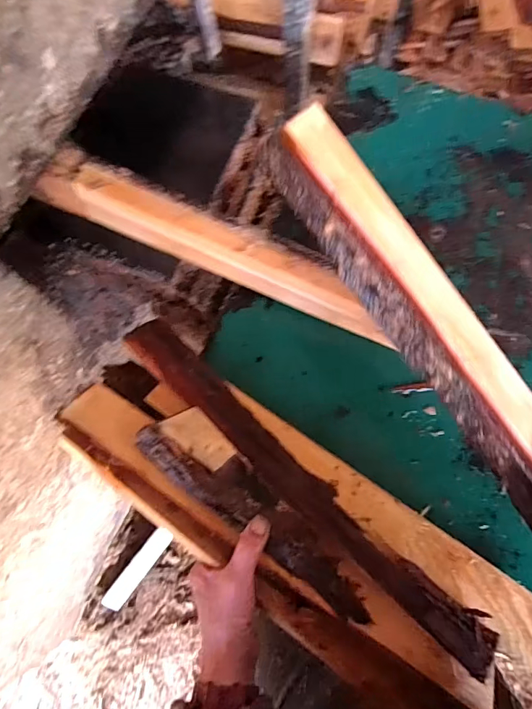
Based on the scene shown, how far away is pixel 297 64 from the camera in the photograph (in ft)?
2.407

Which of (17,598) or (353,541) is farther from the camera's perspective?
(17,598)

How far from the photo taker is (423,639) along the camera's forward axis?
419 mm

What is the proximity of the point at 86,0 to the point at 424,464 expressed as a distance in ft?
2.010

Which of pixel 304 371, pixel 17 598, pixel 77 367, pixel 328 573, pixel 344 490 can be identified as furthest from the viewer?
pixel 17 598

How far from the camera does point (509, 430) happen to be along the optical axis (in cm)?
35.8

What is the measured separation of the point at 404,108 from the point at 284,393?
1.459ft

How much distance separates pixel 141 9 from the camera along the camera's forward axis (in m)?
0.516

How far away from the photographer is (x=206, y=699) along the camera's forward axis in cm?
35.4

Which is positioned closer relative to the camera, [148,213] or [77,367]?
[148,213]

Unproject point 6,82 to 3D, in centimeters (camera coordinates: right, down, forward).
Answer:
(-23.7, -24.9, 39.2)

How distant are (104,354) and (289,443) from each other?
0.425m

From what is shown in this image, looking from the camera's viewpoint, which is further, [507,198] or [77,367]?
[77,367]

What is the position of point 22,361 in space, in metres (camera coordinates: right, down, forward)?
(-0.309, 0.009, 0.547)

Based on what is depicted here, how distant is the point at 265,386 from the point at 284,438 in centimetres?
7.3

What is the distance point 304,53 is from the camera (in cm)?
72.3

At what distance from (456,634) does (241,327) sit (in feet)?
1.252

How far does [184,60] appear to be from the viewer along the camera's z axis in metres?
0.648

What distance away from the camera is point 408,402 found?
502 mm

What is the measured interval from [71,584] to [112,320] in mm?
663

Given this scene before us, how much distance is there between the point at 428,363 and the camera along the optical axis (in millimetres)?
365

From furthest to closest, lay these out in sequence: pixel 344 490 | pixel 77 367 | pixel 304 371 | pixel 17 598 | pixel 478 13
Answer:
pixel 478 13 > pixel 17 598 > pixel 77 367 > pixel 304 371 > pixel 344 490

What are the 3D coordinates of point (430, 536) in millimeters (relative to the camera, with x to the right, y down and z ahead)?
(170, 188, 446)
